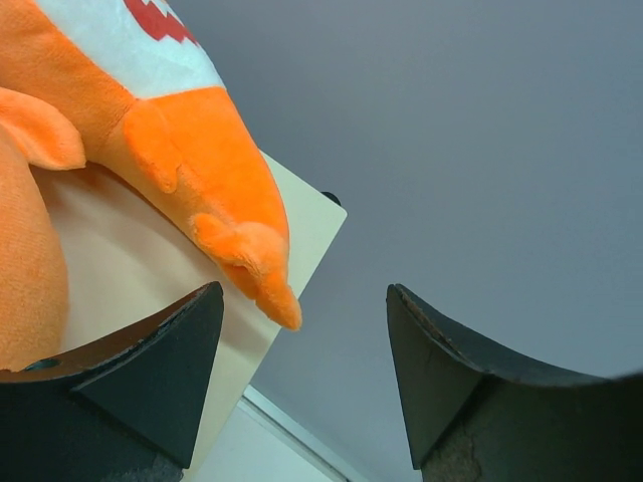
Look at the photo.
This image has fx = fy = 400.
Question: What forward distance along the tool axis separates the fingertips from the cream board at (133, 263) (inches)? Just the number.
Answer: 1

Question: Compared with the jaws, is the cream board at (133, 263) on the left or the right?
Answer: left

